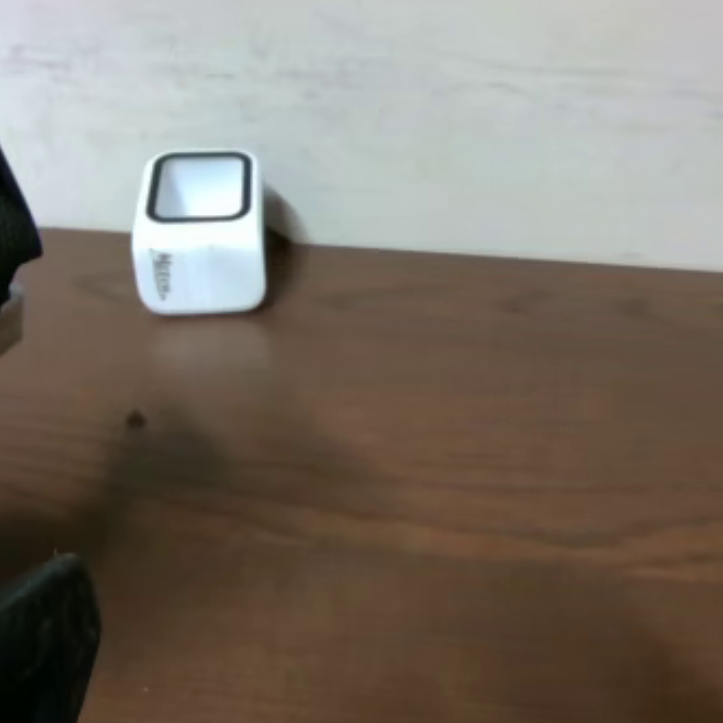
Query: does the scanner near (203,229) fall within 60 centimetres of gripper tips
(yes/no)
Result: yes
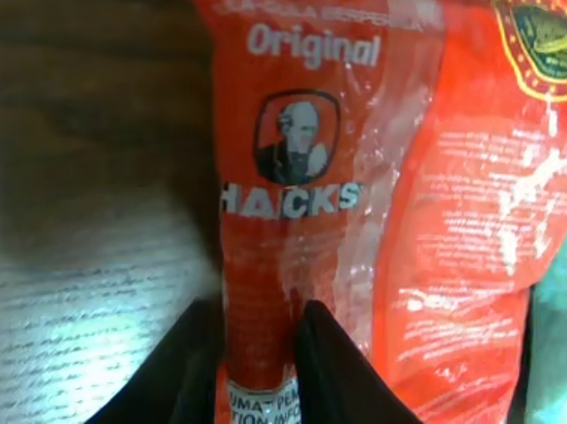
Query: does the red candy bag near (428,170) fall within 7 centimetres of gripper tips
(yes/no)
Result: yes
